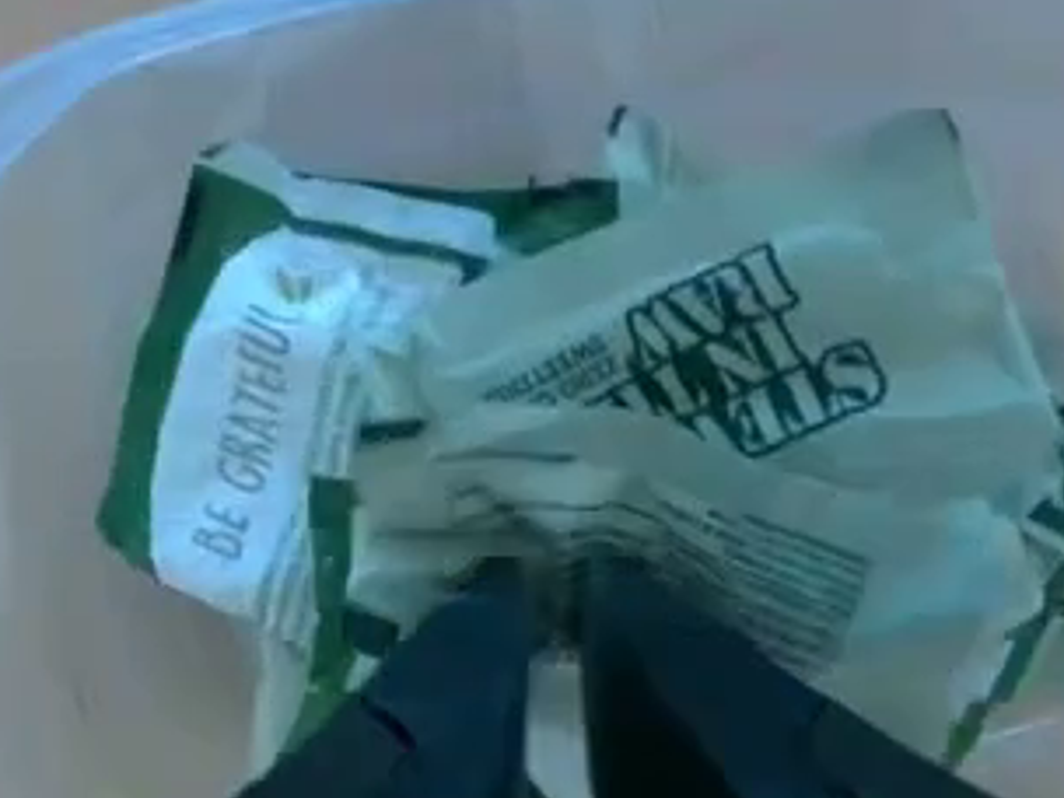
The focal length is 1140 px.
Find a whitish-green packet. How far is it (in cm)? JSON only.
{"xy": [309, 264], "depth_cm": 12.0}
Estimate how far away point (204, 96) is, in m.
0.149
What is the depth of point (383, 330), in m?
0.116
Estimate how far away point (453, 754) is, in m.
0.066
